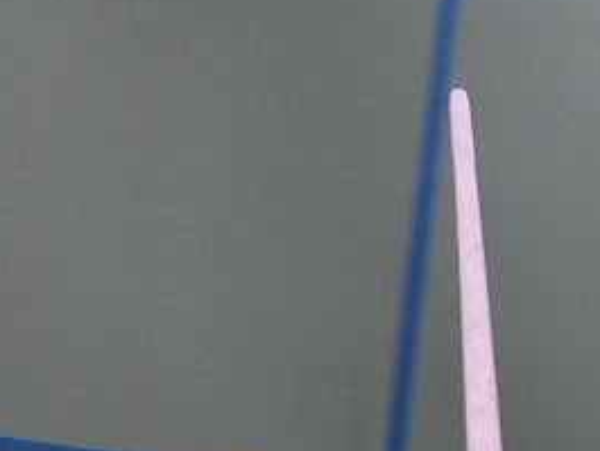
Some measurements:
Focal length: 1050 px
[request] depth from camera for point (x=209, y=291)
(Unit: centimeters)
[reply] 53.5
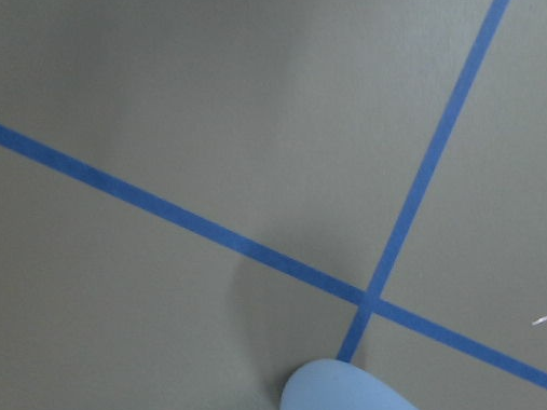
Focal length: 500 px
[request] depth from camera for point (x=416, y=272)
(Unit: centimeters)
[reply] 31.6
